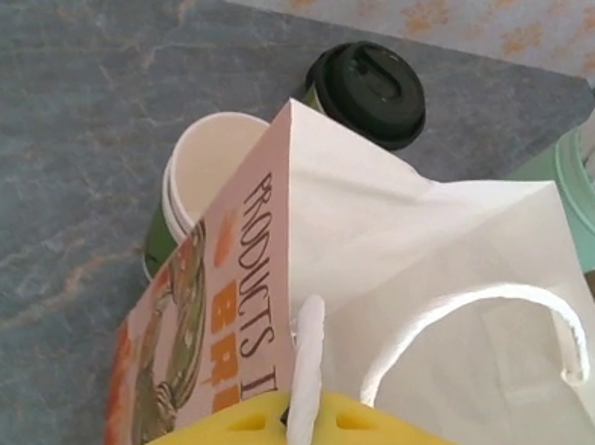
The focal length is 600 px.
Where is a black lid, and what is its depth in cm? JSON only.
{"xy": [368, 88], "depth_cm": 41.5}
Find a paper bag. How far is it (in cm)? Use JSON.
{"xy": [385, 239], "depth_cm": 20.8}
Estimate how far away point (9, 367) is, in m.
0.353
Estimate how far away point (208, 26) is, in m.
0.541
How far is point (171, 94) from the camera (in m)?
0.490
